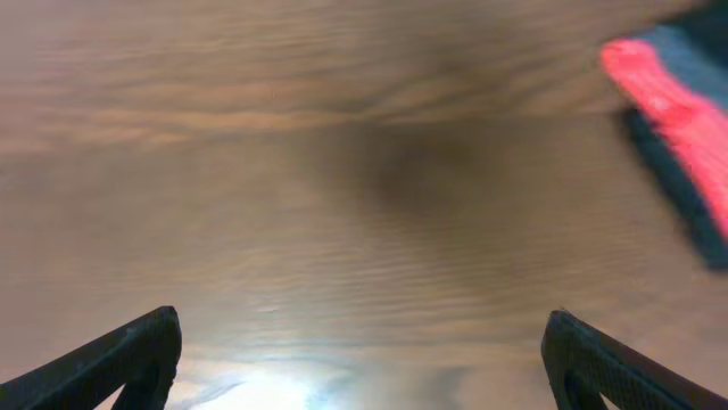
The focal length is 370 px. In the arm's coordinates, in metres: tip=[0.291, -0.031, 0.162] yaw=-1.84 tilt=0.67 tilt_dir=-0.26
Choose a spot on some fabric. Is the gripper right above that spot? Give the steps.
Fabric: pixel (671, 175)
Where the gripper would land: (362, 312)
Error right in the image: about 0.237 m
Error up in the image: about 0.101 m
Image right, in the arm's axes = (cos(yaw), sin(yaw)) = (cos(-1.84), sin(-1.84)) = (-0.266, -0.964)
Image up, in the arm's axes = (-sin(yaw), cos(yaw)) = (0.964, -0.266)
Move = error right * image right + error up * image up = 0.237 * (-0.266, -0.964) + 0.101 * (0.964, -0.266) = (0.034, -0.255) m
Goal = tip + move = (0.291, -0.031) + (0.034, -0.255) = (0.325, -0.286) m
Length of the move = sqrt(0.034^2 + (-0.255)^2) = 0.257 m
Lined up (within 0.02 m)? 0.257 >= 0.02, so no
